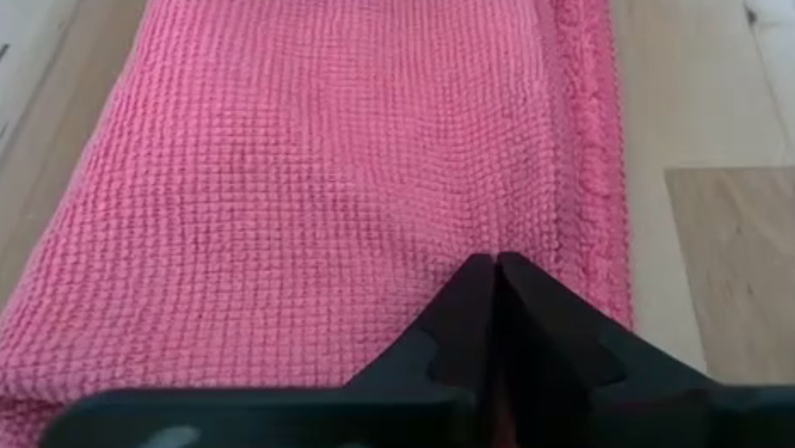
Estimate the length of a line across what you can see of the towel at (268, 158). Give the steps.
True size ≈ 11.4 cm
Edges: (76, 172), (621, 134)
Size in pixels = √((621 − 76)² + (172 − 134)²) = 546 px
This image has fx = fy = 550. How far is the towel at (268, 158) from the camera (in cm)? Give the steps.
Distance from the camera = focal length × true size ÷ size in pixels = 550 × 11.4 ÷ 546 = 11.5 cm
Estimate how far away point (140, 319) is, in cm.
9.1
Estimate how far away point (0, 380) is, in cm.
8.4
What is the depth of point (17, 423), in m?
0.09
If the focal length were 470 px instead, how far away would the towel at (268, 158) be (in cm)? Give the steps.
Distance from the camera = focal length × true size ÷ size in pixels = 470 × 11.4 ÷ 546 = 9.8 cm
